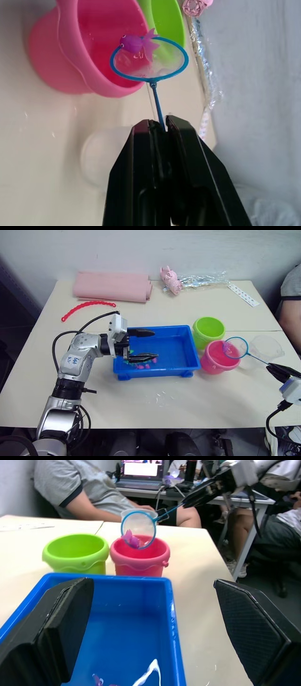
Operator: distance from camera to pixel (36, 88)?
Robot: Roughly 8.2in.
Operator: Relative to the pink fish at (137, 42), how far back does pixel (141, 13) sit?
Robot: Roughly 1.1in.
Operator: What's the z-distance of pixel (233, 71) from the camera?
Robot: Looks like 24.4in.
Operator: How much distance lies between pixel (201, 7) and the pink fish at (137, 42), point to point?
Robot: Somewhere around 16.9in.
